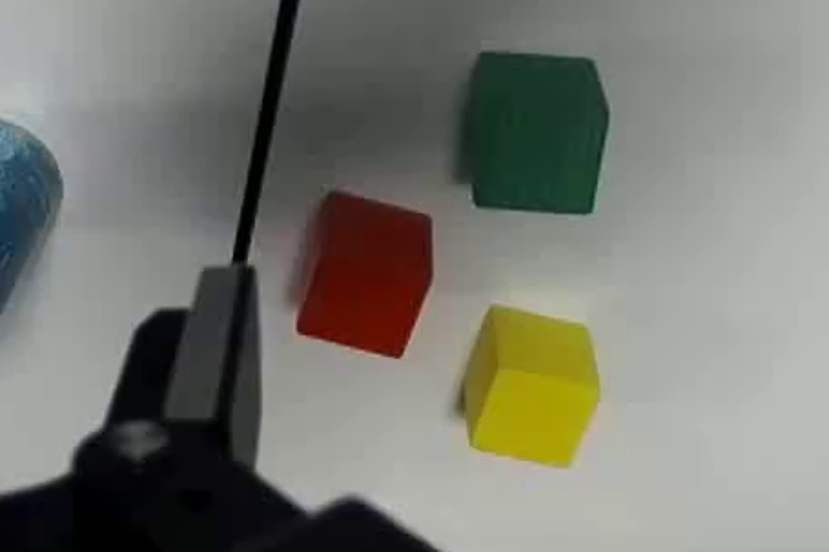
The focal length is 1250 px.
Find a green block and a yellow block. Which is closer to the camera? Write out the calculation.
Green block: at (538, 102), depth: about 49.4 cm
Yellow block: at (531, 388), depth: about 56.1 cm
Comparison: 49.4 < 56.1
Closer: green block
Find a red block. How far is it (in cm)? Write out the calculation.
Position in the image: (368, 279)
Edge pixels: (350, 344), (385, 203)
Span in the image = sqrt((385 - 350)^2 + (344 - 203)^2) = 145 px
Actual span: about 6.5 cm
Distance = focal length * actual span / span in the image = 1250 * 6.5 / 145 = 56.0 cm
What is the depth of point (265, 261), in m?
0.594
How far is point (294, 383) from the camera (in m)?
0.630
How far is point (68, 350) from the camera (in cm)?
62.9
